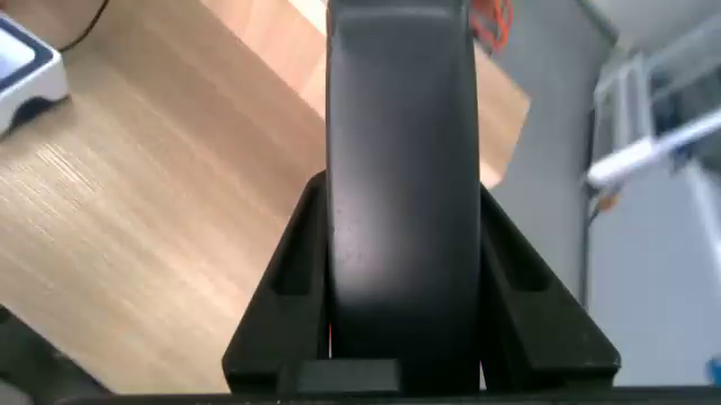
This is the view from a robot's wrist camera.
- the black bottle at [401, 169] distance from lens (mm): 84
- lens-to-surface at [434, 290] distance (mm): 85
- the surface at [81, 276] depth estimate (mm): 373
